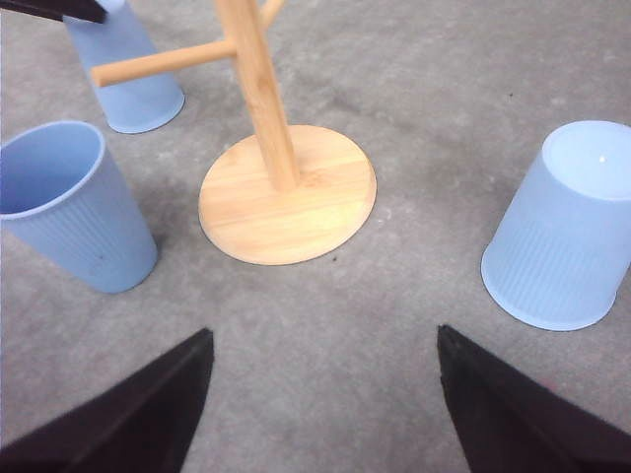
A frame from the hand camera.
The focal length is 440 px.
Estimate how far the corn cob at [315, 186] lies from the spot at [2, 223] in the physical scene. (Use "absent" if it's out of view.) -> absent
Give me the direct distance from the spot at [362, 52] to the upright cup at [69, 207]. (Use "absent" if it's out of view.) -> 35.7 centimeters
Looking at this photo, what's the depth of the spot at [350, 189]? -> 35.7 centimeters
